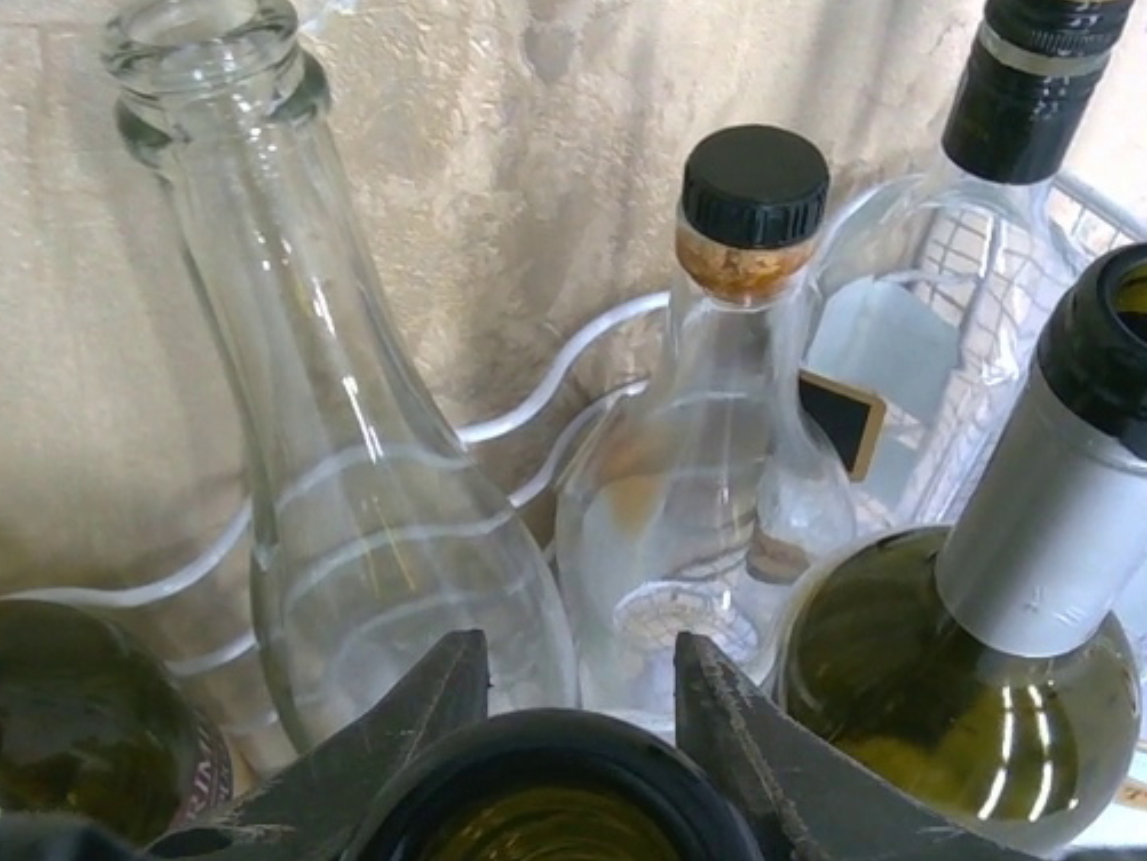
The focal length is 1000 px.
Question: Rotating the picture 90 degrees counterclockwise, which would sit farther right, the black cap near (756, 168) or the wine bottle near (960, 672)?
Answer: the wine bottle

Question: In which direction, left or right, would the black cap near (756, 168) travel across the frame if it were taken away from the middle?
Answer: right

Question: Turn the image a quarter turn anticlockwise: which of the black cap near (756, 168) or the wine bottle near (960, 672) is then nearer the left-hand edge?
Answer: the black cap

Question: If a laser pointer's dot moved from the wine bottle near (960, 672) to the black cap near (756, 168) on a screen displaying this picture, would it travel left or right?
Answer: left

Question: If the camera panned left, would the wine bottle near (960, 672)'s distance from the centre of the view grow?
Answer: yes

